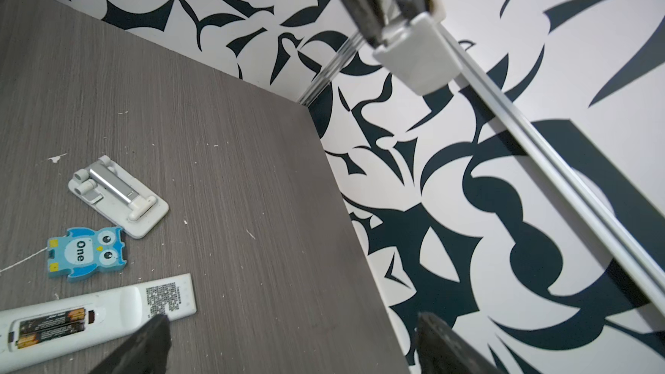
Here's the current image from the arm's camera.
the white remote control at (32, 333) left or right of hand: left
forward reach from the fingertips to the white remote control at (32, 333): 9 cm
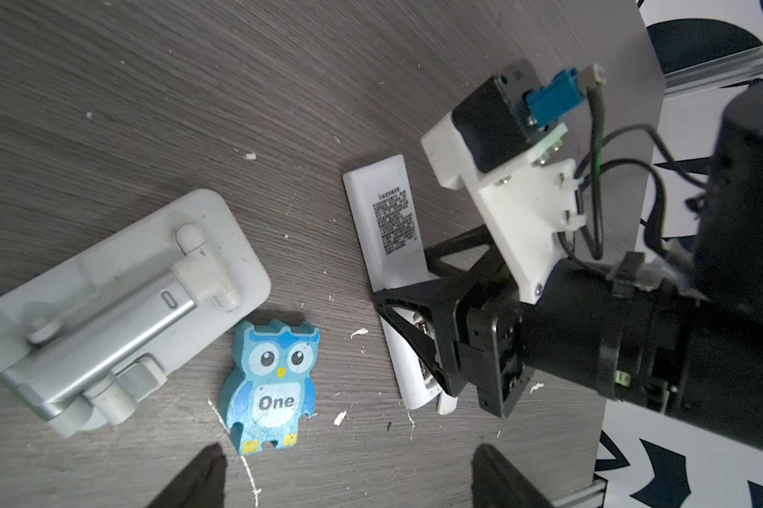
the white folding phone stand at (85, 339) left or right of hand: left
forward reach from the fingertips to the white folding phone stand at (85, 339): 5 cm
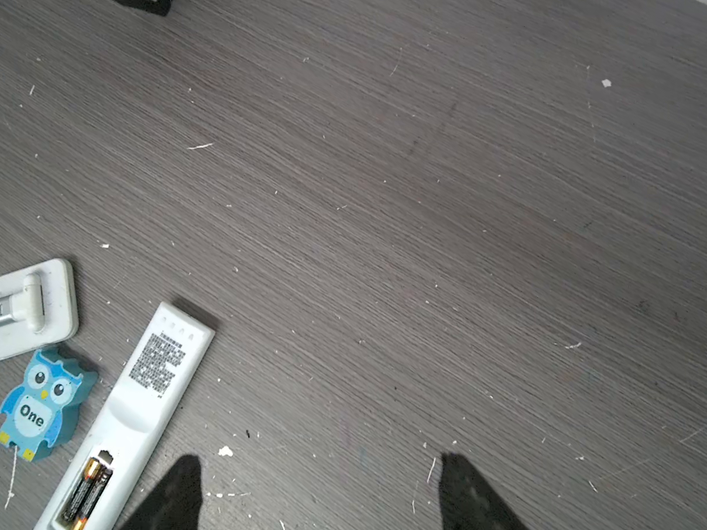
the white remote control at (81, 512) left or right of hand: left
forward reach from the fingertips to the white remote control: 11 cm
